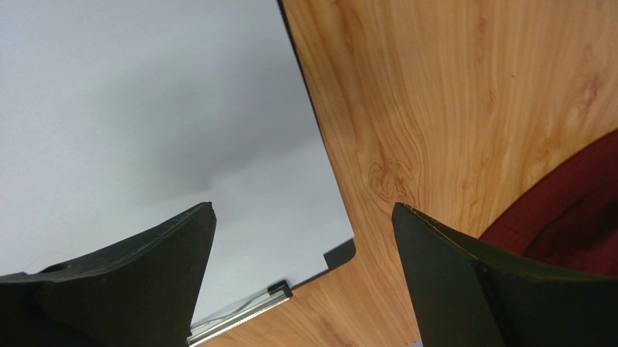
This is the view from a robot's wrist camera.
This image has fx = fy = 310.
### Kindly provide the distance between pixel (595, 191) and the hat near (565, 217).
Somewhere around 3.9 centimetres.

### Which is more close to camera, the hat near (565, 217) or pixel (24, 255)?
Pixel (24, 255) is nearer.

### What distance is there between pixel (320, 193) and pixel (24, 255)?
Roughly 16.0 centimetres in a straight line.

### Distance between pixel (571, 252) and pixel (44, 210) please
Approximately 41.2 centimetres.

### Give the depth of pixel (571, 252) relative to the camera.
I'd say 29.7 centimetres.

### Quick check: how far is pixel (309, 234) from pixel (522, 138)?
Straight line: 19.3 centimetres.

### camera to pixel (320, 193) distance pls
Pixel (320, 193) sits about 20.3 centimetres away.

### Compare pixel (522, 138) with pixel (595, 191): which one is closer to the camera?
It looks like pixel (522, 138) is nearer.

